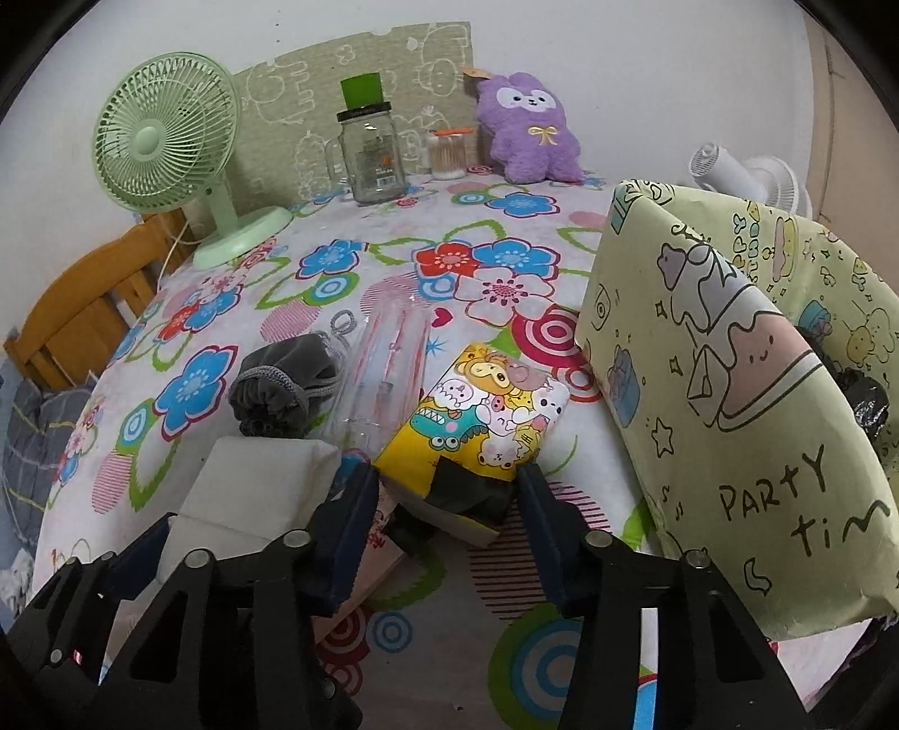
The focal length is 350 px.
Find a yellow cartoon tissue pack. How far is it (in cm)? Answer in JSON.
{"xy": [485, 419], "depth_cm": 12.7}
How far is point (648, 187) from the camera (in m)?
0.100
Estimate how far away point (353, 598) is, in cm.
10.6
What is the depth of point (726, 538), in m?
0.064
